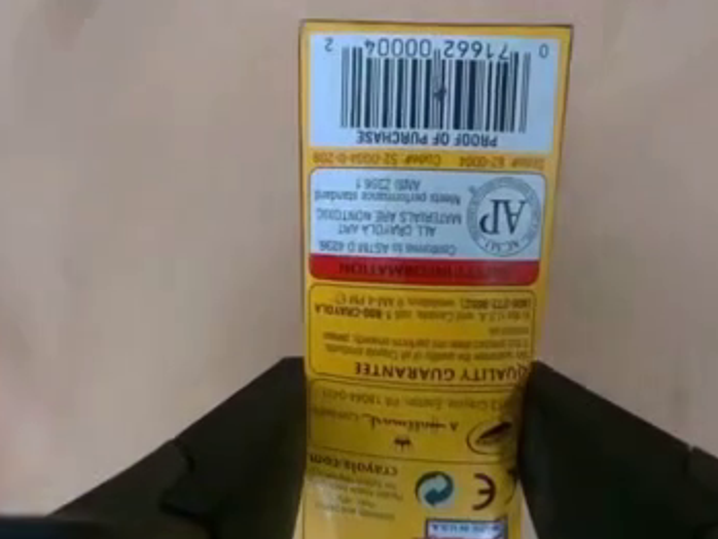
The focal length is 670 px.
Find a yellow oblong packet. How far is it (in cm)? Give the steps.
Position in the image: (426, 204)
Endpoints: (305, 328), (537, 328)
Size in the image = 537 - 305 = 232 px
Physical size ≈ 3.3 cm
Depth = focal length * physical size / size in the image = 670 * 3.3 / 232 = 9.5 cm
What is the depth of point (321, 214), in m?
0.092
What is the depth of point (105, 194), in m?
0.136
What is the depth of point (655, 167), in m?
0.126
